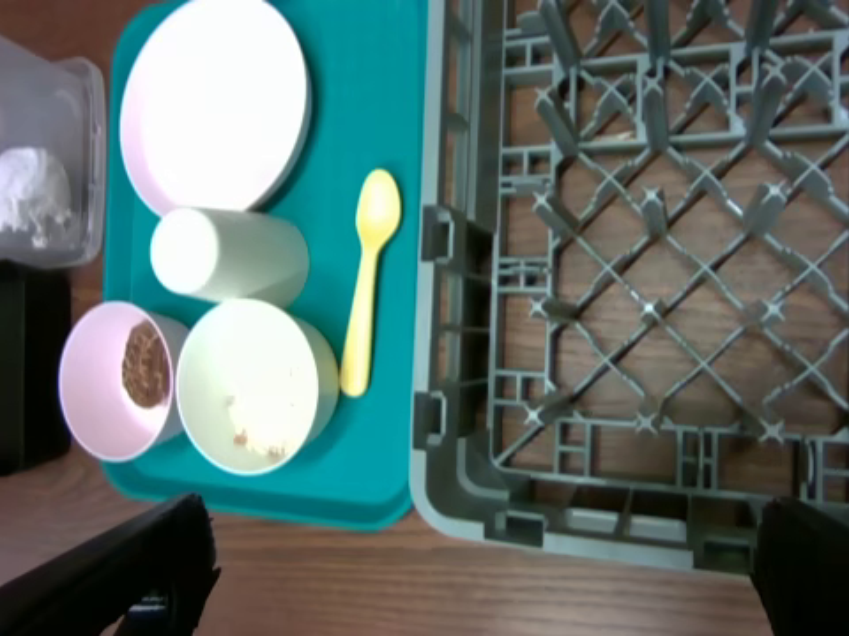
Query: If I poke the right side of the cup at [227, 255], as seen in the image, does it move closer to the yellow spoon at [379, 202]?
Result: No
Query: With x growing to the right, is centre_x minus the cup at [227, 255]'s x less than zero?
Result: No
